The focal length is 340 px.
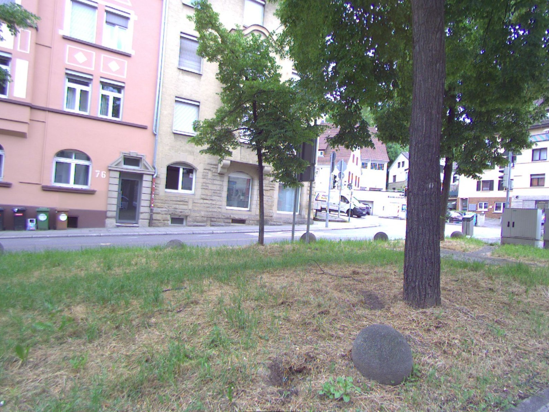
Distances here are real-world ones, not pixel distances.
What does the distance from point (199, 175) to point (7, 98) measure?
8524mm

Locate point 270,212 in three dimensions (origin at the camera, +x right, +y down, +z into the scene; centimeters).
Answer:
(-27, 38, 2032)

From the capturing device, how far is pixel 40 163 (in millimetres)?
14534

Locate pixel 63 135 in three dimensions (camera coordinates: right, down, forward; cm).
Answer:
(-930, -297, 1487)

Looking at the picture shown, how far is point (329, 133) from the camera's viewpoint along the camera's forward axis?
6271 mm

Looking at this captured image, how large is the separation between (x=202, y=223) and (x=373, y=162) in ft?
174

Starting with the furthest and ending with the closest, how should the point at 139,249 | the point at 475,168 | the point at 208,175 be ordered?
the point at 208,175
the point at 475,168
the point at 139,249

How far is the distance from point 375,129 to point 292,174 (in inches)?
162

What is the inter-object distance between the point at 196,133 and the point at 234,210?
11.0 metres

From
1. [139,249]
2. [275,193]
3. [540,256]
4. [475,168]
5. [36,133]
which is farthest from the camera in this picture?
[275,193]

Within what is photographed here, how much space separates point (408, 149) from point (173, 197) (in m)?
14.9

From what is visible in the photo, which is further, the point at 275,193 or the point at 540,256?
the point at 275,193

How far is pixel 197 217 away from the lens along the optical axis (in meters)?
18.0

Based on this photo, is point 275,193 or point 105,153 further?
point 275,193

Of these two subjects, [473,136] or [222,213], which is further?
[222,213]

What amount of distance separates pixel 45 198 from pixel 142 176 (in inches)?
161

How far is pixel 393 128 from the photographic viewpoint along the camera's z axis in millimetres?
6346

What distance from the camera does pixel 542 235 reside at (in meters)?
11.7

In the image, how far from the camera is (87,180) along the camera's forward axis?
50.5 feet

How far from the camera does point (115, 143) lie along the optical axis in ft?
52.2

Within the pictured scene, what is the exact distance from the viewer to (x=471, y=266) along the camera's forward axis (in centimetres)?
602

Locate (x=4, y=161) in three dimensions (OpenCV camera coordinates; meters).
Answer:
(-11.10, -1.77, 13.85)

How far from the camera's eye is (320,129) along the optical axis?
610 cm
